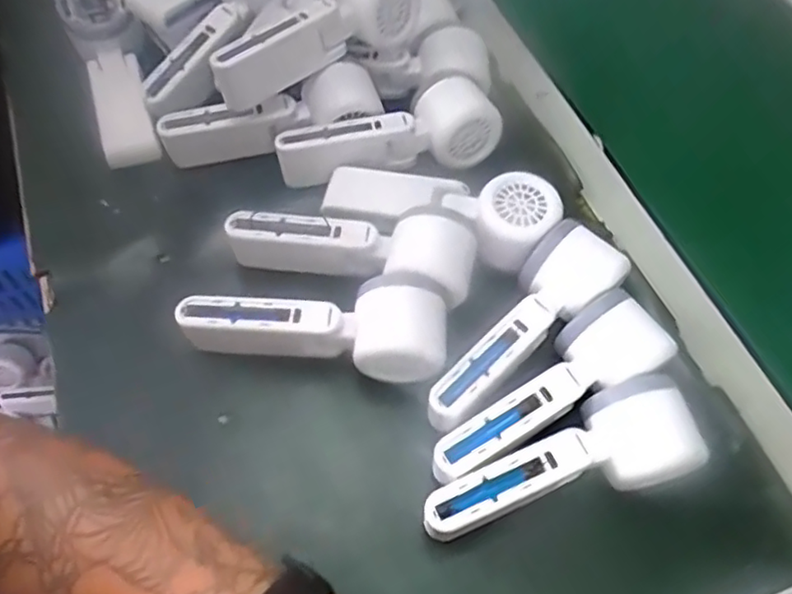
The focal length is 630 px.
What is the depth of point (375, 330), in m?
0.38
